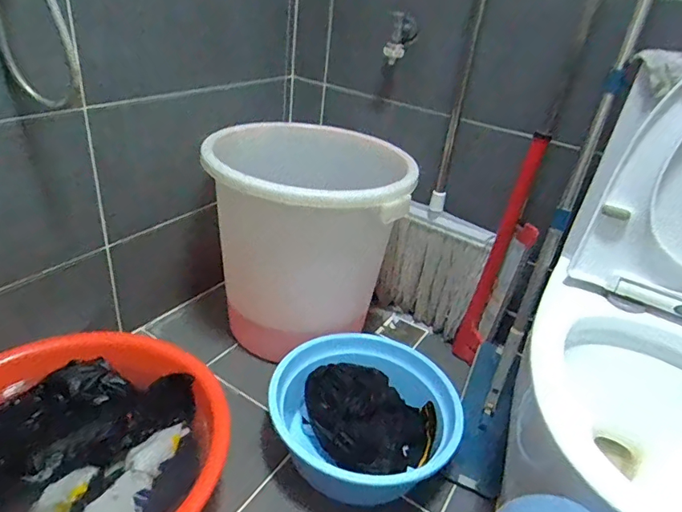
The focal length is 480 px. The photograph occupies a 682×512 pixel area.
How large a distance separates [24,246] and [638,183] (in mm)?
1247

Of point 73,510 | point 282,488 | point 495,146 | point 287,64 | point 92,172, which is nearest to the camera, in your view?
point 73,510

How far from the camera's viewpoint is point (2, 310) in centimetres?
93.4

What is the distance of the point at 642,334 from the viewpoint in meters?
0.813

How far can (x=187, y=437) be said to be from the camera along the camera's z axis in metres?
0.877

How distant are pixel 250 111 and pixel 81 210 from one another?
720 mm

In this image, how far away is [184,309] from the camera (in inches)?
52.39

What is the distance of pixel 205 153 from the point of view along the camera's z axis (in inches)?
40.23

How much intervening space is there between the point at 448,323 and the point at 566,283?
487mm

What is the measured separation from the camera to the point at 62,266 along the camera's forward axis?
101.6cm

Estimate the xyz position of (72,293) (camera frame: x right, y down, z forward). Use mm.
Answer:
(-587, 82, 1046)

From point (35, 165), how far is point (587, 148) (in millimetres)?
1073

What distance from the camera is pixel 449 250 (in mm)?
1296

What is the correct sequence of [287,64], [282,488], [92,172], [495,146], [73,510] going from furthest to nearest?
[287,64], [495,146], [92,172], [282,488], [73,510]

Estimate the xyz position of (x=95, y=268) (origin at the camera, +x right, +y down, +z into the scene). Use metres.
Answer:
(-0.560, 0.028, 1.090)

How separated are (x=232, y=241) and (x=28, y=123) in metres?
0.444

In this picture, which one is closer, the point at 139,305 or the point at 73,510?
the point at 73,510

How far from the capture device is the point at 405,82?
128.8cm

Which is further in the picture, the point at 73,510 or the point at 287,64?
the point at 287,64

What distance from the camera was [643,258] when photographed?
85.0 cm

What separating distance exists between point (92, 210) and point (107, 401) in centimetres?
41.1

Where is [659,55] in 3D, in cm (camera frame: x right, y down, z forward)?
(56.3, -35.4, 84.6)

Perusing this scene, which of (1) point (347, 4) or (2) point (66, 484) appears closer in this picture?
(2) point (66, 484)
